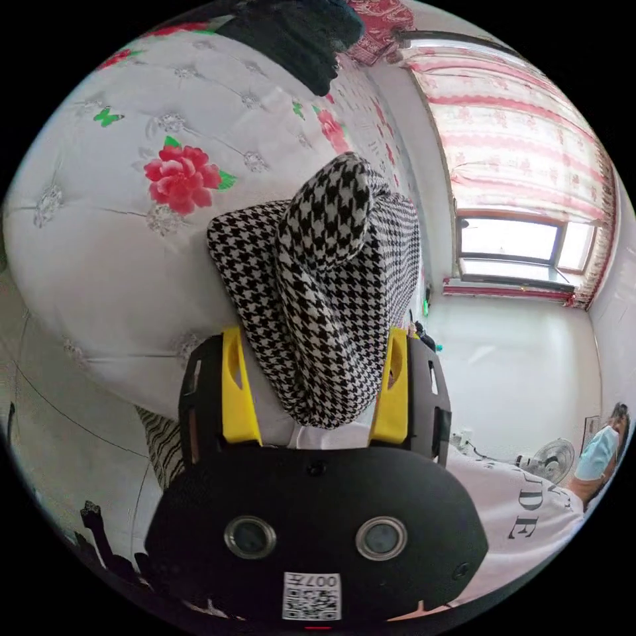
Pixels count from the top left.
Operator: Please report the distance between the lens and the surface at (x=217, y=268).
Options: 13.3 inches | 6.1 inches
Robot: 6.1 inches
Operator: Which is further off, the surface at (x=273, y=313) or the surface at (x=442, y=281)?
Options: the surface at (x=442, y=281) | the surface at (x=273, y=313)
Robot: the surface at (x=442, y=281)
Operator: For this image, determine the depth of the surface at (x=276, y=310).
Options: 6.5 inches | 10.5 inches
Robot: 6.5 inches
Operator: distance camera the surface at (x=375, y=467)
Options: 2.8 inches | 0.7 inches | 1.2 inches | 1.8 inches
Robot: 1.8 inches
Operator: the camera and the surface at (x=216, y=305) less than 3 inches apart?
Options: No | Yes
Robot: No
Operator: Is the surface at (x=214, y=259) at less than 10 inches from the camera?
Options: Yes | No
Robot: Yes
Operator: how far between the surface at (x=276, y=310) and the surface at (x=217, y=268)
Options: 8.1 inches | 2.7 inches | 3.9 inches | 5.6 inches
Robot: 2.7 inches
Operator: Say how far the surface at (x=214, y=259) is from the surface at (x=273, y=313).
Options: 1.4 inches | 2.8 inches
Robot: 2.8 inches
